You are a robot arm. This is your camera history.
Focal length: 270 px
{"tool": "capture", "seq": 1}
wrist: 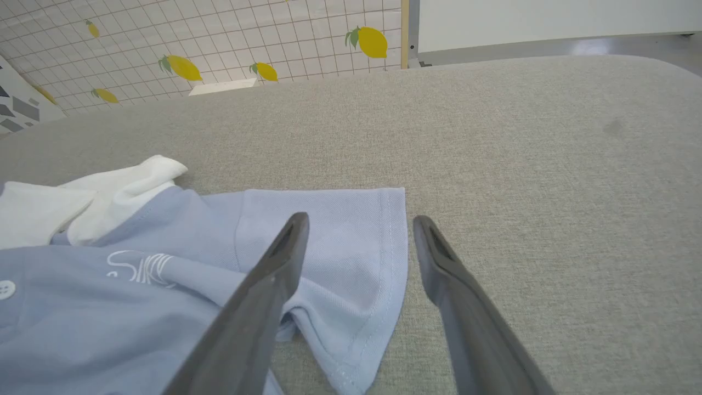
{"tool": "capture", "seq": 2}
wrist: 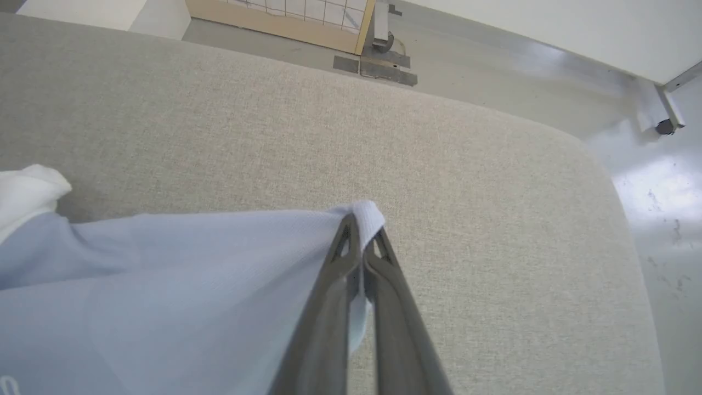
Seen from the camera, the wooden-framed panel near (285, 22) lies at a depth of 0.73m.
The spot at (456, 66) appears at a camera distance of 0.89m.
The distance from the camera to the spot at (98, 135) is 0.20m.
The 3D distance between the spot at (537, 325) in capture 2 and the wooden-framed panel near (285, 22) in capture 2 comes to 0.84m.
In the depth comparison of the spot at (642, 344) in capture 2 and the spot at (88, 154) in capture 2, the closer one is the spot at (88, 154) in capture 2.
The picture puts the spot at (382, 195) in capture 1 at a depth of 0.21m.
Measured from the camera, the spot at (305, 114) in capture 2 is 0.25m away.
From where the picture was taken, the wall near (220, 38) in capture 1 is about 0.78m away.
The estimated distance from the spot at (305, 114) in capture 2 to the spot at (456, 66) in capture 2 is 0.83m.
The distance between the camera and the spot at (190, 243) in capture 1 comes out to 0.19m.
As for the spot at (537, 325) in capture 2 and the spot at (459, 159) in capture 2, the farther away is the spot at (459, 159) in capture 2.
